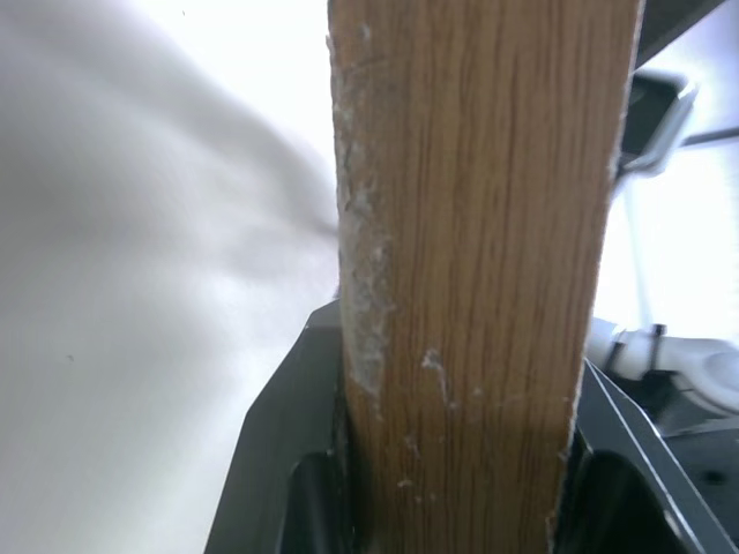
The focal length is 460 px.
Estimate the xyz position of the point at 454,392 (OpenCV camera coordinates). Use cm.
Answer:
(1.1, 1.5, 5.8)

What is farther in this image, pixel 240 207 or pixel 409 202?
pixel 240 207

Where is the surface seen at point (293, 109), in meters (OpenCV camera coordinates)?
(-0.047, -0.105, 0.281)

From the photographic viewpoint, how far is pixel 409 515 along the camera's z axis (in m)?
0.062

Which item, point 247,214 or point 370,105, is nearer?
point 370,105

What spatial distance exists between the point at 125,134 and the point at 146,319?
2.60 inches

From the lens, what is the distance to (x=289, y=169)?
272mm

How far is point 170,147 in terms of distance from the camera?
0.180 meters

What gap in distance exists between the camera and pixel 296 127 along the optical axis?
0.282 meters

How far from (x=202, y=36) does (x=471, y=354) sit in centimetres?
20.5

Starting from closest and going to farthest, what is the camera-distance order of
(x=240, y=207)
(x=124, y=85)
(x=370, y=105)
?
(x=370, y=105) < (x=124, y=85) < (x=240, y=207)

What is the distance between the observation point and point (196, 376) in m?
0.185

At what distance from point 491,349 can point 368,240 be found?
2.1 centimetres

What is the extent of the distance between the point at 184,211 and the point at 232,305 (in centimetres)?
4.9

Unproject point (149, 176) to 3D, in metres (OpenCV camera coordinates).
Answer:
(-0.082, -0.039, 0.169)

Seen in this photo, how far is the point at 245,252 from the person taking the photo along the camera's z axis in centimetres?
22.4

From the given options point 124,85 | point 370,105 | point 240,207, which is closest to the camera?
point 370,105

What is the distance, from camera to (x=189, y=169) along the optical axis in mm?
191

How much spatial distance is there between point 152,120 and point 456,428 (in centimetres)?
16.7

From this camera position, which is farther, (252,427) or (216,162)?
(216,162)

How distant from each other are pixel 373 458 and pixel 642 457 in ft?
0.115

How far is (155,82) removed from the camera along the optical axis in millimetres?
174

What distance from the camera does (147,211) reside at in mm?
167
